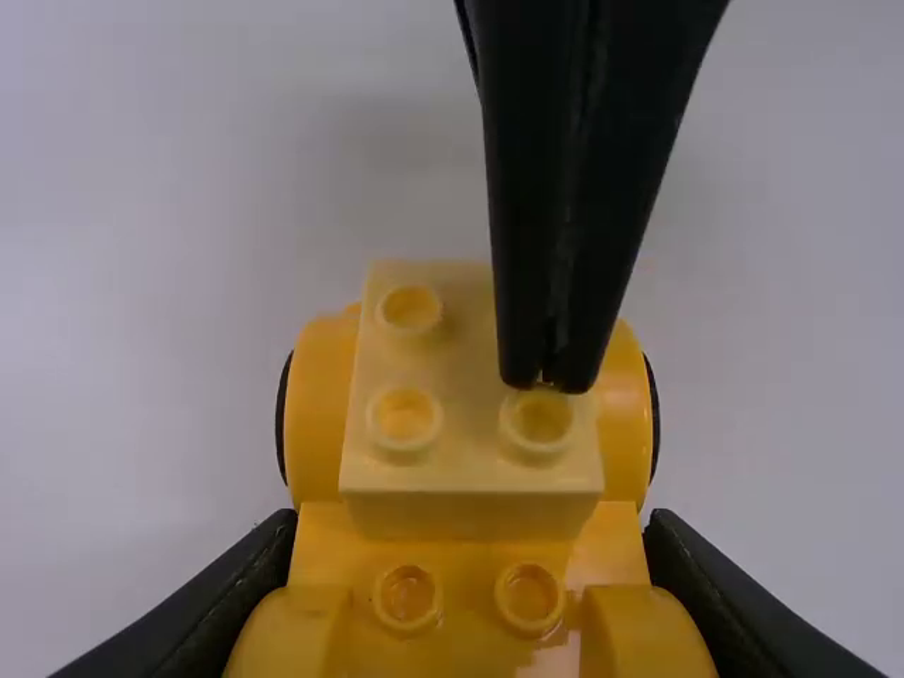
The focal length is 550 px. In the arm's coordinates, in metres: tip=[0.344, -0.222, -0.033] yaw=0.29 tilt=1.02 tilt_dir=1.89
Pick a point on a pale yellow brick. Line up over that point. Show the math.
Pale yellow brick: at (459, 360)
Going straight down, the gripper lands at: (466, 544)
Offset right in the picture: about 0.001 m
Offset up in the picture: about 0.015 m
Picture right, in the arm's axes = (cos(yaw), sin(yaw)) = (cos(0.29), sin(0.29)) = (0.958, 0.286)
Picture up, in the arm's axes = (-sin(yaw), cos(yaw)) = (-0.286, 0.958)
Move = offset right * picture right + offset up * picture up = 0.001 * (0.958, 0.286) + 0.015 * (-0.286, 0.958) = (-0.003, 0.015) m
Target = tip + move = (0.344, -0.222) + (-0.003, 0.015) = (0.341, -0.207) m
Distance to move = sqrt((-0.003)^2 + 0.015^2) = 0.015 m
Already lined up (within 0.02 m)? 0.015 < 0.02, so yes
